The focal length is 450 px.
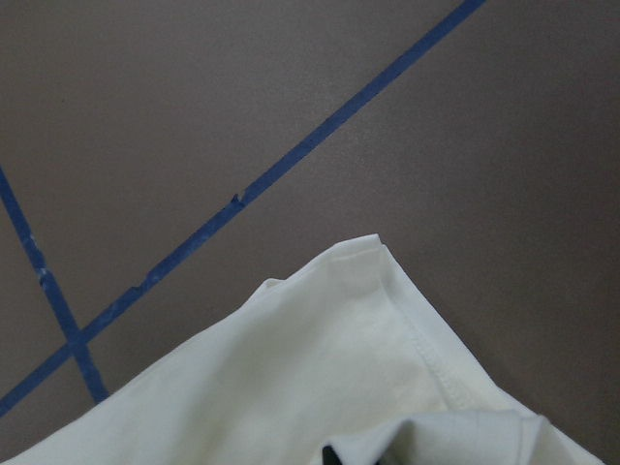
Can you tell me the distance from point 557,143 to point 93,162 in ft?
0.978

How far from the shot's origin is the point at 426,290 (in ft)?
0.734

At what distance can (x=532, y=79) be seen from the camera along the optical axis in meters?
0.249

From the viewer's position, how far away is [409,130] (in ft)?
0.850

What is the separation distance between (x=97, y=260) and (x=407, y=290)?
0.198m

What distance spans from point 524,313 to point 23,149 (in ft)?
1.204

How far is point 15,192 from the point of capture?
0.333 metres

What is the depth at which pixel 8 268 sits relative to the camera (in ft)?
1.010

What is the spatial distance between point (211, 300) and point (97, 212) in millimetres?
114

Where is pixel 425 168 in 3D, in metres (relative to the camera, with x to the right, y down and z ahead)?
(0.063, -0.035, 0.248)

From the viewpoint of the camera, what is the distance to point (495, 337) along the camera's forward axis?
0.680ft

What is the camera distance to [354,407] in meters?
0.208

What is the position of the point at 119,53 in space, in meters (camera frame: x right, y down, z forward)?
(-0.153, -0.142, 0.358)

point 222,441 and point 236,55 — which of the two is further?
point 236,55

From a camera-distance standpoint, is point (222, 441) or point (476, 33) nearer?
point (222, 441)

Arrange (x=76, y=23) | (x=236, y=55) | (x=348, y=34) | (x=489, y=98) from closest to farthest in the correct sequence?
(x=489, y=98), (x=348, y=34), (x=236, y=55), (x=76, y=23)

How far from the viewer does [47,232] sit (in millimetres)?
310

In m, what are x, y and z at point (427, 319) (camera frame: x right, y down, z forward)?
(0.056, 0.042, 0.215)

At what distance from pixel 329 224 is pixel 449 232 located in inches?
2.54

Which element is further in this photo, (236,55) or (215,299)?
(236,55)

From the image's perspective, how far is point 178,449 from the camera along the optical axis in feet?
0.694

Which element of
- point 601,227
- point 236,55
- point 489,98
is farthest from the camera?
point 236,55

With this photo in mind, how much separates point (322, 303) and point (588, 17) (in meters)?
0.220
